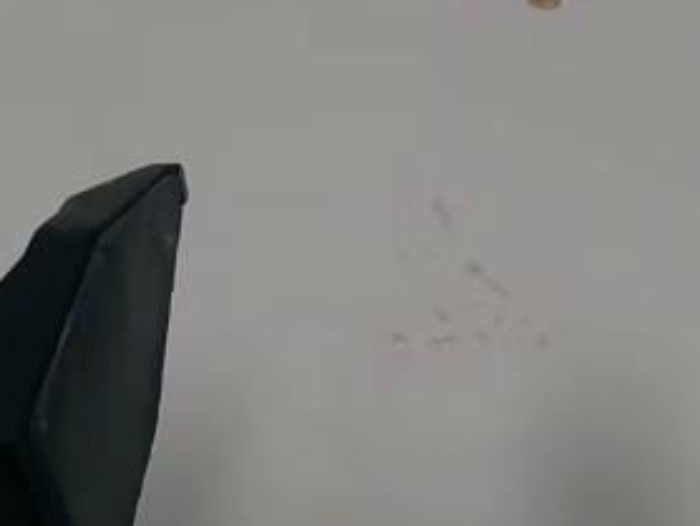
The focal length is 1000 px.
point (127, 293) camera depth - 103 millimetres.
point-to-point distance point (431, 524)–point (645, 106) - 120 millimetres.
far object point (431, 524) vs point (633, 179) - Point (633, 179).
